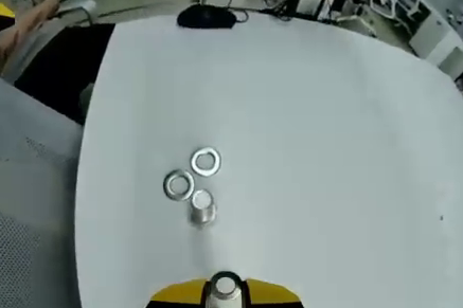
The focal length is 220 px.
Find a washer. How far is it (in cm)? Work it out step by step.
Pixel: (207, 150)
Edges: (205, 147), (205, 176)
Apparent size = 176 − 147 = 29 px
True size ≈ 3.6 cm
Depth = focal length × true size ÷ apparent size = 220 × 3.6 ÷ 29 = 27.3 cm
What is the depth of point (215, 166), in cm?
26.8
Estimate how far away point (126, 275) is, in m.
0.224
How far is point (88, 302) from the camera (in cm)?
20.9
